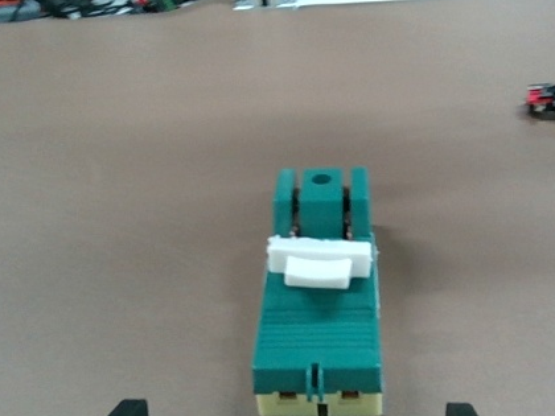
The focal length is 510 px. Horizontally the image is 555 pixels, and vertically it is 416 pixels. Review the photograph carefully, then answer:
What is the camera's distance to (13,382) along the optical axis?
209 millimetres

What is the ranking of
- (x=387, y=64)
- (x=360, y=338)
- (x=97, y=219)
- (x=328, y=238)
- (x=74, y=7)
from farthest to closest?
1. (x=74, y=7)
2. (x=387, y=64)
3. (x=97, y=219)
4. (x=328, y=238)
5. (x=360, y=338)

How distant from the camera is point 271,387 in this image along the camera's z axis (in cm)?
16.9

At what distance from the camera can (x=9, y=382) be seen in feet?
0.686

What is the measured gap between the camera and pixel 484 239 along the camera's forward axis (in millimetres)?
251

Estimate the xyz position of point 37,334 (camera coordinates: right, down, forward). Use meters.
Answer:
(-0.104, 0.055, 0.230)

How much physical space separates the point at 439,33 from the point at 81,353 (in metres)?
0.492

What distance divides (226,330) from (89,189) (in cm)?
16.2

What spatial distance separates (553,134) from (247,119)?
223 mm

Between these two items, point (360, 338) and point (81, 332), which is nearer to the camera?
point (360, 338)

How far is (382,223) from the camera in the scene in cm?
27.3

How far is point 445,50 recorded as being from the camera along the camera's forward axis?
50.5 centimetres

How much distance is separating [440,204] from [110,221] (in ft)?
0.616

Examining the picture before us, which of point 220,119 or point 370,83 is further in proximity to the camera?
point 370,83

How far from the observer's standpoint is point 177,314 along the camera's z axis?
23.0cm

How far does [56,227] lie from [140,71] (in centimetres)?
26.2

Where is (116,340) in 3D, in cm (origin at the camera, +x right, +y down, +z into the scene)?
(-6.8, 5.6, 22.2)

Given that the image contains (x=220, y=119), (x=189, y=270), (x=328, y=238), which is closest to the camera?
(x=328, y=238)

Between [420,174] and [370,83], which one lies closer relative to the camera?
[420,174]

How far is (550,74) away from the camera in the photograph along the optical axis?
43.2 centimetres

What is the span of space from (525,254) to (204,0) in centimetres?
66.6

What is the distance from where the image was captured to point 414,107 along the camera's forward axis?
0.397 metres

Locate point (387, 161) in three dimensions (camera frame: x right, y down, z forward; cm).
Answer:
(7.2, -3.0, 32.8)
